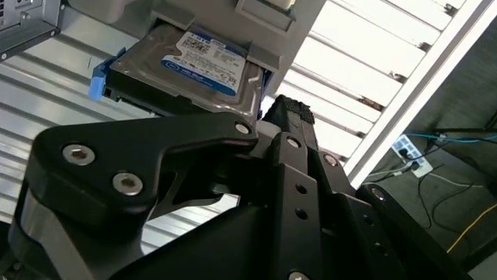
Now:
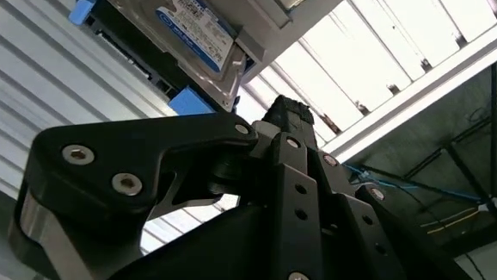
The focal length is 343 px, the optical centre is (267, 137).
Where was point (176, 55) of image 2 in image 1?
[189, 95]
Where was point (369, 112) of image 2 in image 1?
[406, 78]
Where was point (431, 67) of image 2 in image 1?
[456, 10]
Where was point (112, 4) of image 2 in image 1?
[119, 72]
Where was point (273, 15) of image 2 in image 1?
[274, 21]
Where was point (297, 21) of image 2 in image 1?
[299, 18]
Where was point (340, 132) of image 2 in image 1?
[384, 108]
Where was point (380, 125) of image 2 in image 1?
[422, 87]
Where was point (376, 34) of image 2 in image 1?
[384, 0]
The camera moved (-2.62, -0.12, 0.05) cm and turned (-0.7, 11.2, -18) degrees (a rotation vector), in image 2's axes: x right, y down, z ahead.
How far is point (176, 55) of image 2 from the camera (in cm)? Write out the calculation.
Match in image 1: (189, 95)
Lens distortion: small
With the camera's turn undone = (189, 95) rotated by (0.7, -11.2, 18) degrees = (134, 54)
Parallax in x = 134 − 176 = -42 px
Pixels from centre = 134 − 267 = -133 px
Depth = (focal length × move right − pixels from centre × move ahead) / parallax = (343 × (-2.62) − (-133) × 0.05) / (-42) = (-898.66 − (-6.65)) / (-42) = -892.01 / (-42) = 21.2 cm
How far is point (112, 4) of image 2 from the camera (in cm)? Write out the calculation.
Match in image 1: (119, 72)
Lens distortion: small
With the camera's turn undone = (119, 72) rotated by (0.7, -11.2, 18) degrees = (64, 2)
Parallax in x = 64 − 112 = -48 px
Pixels from centre = 64 − 267 = -203 px
Depth = (focal length × move right − pixels from centre × move ahead) / parallax = (343 × (-2.62) − (-203) × 0.05) / (-48) = (-898.66 − (-10.15)) / (-48) = -888.51 / (-48) = 18.5 cm
